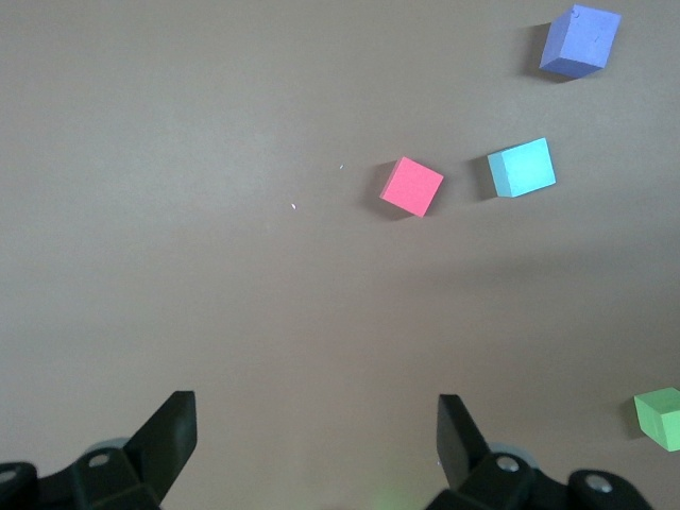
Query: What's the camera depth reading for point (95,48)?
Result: 57.0 centimeters from the camera.
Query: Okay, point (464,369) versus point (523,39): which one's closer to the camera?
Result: Point (523,39) sits closer.
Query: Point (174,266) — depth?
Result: It's 62.5 centimeters away.
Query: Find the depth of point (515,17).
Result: About 55.7 centimeters from the camera.
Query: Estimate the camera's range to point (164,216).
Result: Depth: 61.2 centimeters.
